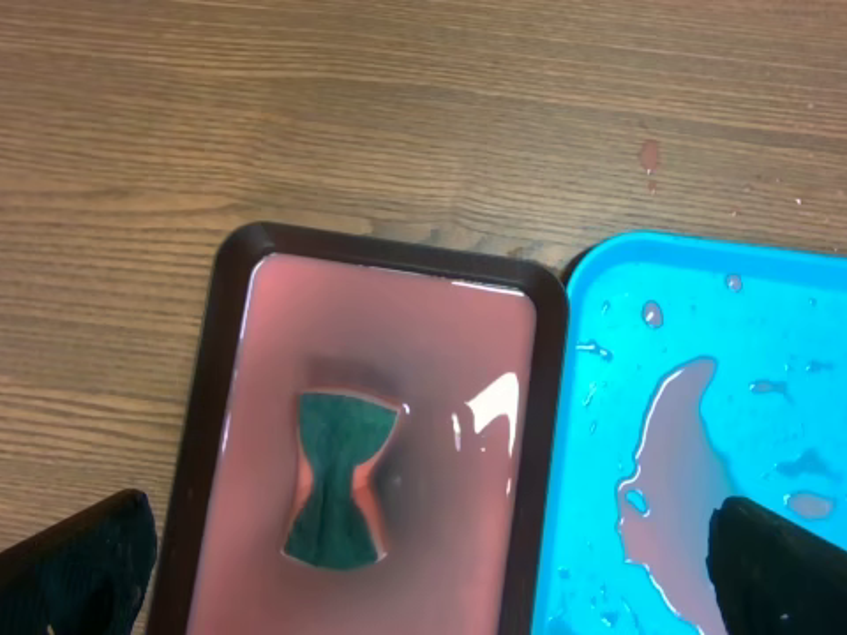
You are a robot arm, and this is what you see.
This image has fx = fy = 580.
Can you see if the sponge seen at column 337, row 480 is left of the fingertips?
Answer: yep
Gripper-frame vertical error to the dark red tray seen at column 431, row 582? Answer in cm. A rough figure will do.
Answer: Shift 20 cm down.
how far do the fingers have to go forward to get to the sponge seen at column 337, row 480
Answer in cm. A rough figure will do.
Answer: Around 16 cm forward.
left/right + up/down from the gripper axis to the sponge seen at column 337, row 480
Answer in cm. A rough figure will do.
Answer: You'd move 5 cm left and 14 cm down.
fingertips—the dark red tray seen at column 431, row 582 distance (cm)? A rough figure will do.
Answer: 25 cm away.
